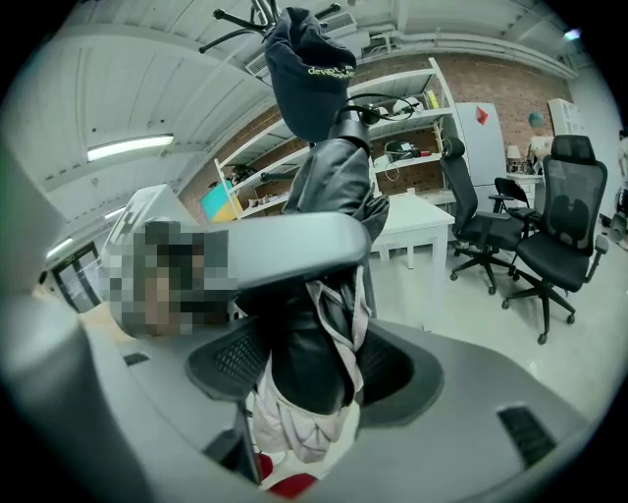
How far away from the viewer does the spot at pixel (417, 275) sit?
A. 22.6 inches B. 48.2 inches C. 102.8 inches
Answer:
B. 48.2 inches
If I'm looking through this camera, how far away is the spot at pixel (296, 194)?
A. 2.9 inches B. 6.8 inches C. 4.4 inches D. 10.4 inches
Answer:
C. 4.4 inches
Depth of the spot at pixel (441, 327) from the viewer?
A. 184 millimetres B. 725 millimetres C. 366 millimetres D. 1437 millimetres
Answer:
B. 725 millimetres
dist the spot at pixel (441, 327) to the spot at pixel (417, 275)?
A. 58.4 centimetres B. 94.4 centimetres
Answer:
A. 58.4 centimetres
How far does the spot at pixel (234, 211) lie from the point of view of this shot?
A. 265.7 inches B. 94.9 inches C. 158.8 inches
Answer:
B. 94.9 inches
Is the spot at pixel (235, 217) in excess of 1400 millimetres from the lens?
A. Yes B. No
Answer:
A. Yes
